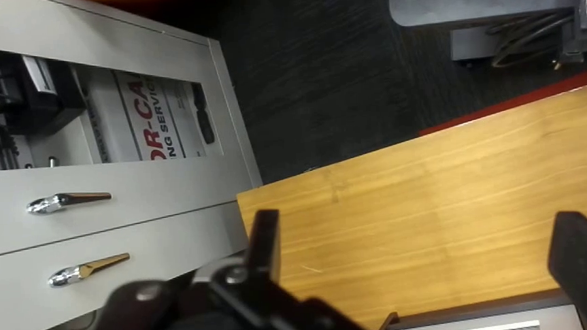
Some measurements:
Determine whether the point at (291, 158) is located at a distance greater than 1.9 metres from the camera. No.
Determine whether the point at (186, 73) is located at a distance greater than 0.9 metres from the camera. Yes.
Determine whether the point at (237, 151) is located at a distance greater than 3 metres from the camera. No.
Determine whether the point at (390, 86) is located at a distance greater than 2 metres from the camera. No.
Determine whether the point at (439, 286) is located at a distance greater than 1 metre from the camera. No.
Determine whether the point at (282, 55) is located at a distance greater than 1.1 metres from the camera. Yes.
